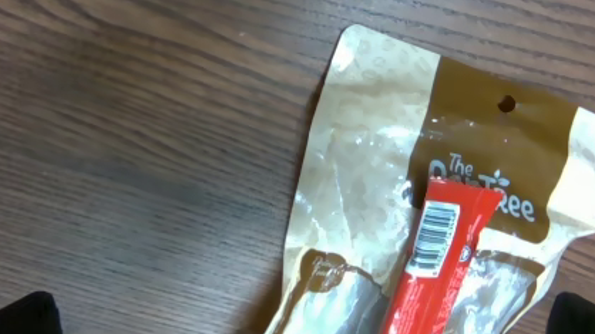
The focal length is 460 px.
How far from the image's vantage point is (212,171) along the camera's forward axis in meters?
0.210

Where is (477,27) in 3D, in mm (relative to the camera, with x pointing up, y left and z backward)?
(60, -77, -196)

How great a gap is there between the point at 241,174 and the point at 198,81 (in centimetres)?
4.6

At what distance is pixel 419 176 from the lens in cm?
19.9

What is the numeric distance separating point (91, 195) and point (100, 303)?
5.9 cm

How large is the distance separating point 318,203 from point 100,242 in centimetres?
10.5

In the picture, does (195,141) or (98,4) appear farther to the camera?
(195,141)

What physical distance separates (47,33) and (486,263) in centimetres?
21.4

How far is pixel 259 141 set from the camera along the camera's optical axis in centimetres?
20.7

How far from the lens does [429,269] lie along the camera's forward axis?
0.196m

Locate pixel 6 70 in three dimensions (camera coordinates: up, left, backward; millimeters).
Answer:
(40, 121, -189)

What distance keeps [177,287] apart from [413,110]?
0.142m

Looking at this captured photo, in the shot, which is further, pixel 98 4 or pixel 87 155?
pixel 87 155

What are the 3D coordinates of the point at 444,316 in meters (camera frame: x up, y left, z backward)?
(-0.066, -0.065, -0.205)

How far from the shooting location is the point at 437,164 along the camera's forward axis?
0.197 m

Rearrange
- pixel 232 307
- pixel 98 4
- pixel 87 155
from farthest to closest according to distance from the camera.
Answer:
1. pixel 232 307
2. pixel 87 155
3. pixel 98 4

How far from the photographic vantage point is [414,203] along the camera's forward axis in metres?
0.201

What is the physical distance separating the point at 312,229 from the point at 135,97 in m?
0.098

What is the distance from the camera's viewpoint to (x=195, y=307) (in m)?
0.235

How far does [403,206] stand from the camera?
7.99 inches

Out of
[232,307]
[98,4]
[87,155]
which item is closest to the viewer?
[98,4]

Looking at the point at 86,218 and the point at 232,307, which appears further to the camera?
the point at 232,307

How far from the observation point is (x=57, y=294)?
22.8 cm
